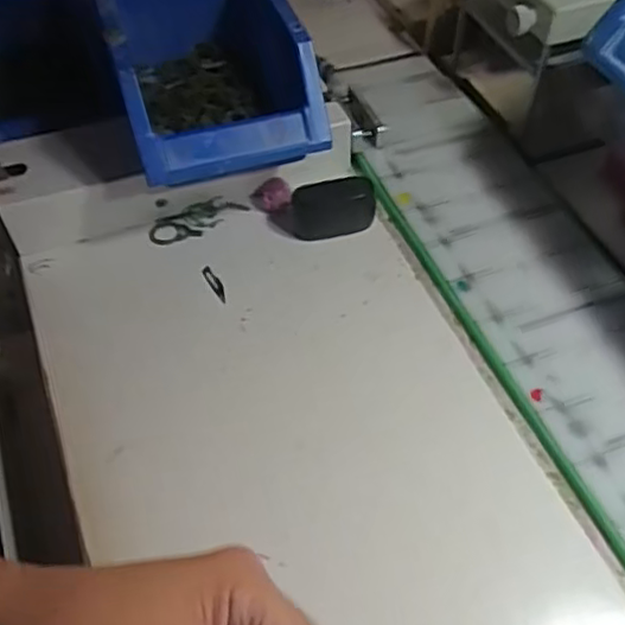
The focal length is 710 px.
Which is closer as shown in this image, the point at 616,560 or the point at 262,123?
the point at 616,560

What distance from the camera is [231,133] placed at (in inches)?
18.55

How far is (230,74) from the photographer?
0.55 metres

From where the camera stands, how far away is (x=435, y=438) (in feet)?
2.40

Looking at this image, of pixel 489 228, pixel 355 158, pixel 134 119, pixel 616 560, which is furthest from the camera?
pixel 355 158

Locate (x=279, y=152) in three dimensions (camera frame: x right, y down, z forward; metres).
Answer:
(-0.021, -0.102, 0.469)

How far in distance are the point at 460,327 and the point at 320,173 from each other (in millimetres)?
170

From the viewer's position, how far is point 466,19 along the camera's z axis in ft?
2.15

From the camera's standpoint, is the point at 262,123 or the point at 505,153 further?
the point at 505,153

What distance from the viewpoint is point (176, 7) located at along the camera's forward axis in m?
0.56

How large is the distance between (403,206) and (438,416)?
0.26 metres

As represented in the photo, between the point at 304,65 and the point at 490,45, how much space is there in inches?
10.32

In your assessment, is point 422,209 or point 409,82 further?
point 409,82

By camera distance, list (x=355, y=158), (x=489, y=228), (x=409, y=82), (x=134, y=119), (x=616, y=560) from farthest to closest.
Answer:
(x=409, y=82)
(x=355, y=158)
(x=489, y=228)
(x=134, y=119)
(x=616, y=560)

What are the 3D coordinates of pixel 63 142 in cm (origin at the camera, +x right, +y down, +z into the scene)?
(-18.0, -12.1, 53.8)

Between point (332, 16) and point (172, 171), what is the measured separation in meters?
0.42

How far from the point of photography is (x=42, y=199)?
49.7 centimetres

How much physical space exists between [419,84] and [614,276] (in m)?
0.27

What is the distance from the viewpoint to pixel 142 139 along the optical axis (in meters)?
0.45

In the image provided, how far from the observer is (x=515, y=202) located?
0.54m

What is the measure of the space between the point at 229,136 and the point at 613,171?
304 mm

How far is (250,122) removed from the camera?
47.2cm

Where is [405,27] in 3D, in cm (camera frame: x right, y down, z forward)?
(9.5, -28.8, 74.8)
